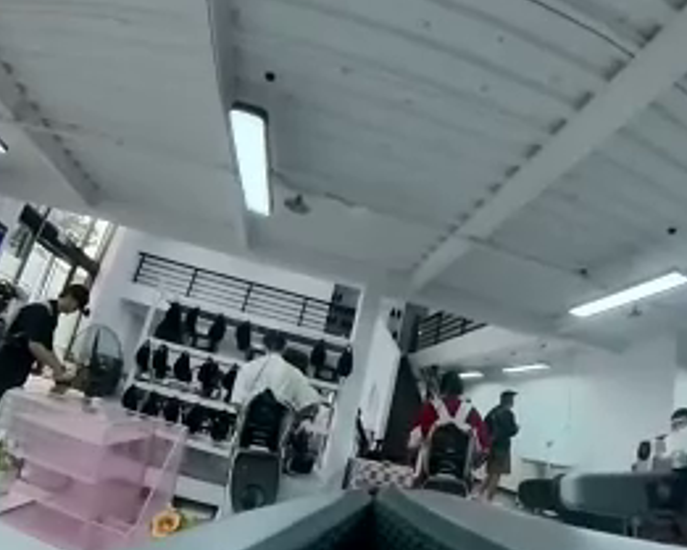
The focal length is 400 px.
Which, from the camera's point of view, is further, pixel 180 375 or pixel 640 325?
pixel 640 325

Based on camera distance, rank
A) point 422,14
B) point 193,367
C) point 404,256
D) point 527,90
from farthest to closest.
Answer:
1. point 404,256
2. point 193,367
3. point 527,90
4. point 422,14

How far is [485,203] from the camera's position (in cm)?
285.2

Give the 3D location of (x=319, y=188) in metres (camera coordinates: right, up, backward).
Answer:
(-0.199, 0.722, -3.275)

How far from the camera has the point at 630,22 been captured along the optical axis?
131.6cm

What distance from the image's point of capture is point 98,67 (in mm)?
2325

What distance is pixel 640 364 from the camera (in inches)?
167.63

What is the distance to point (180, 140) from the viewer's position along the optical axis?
9.874 feet

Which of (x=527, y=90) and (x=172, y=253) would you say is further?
(x=172, y=253)

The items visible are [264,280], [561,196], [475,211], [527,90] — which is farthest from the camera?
[264,280]

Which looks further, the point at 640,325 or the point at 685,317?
the point at 640,325

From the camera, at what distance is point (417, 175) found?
280.4 cm

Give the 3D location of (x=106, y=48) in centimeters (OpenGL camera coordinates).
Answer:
(-149.5, 143.6, -216.6)

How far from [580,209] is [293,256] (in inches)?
116.54

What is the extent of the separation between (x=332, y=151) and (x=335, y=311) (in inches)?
166.47

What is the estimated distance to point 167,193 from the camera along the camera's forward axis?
394.8 centimetres

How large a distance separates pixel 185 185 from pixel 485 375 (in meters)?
4.951

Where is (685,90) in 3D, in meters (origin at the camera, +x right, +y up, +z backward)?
(1.648, 0.945, -1.474)

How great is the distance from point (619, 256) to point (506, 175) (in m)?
1.500

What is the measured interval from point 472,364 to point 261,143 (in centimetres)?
478.1

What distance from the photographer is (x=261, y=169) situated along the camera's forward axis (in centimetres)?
246.9

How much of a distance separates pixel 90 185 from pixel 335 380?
136.02 inches

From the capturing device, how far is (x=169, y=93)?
2.504 meters
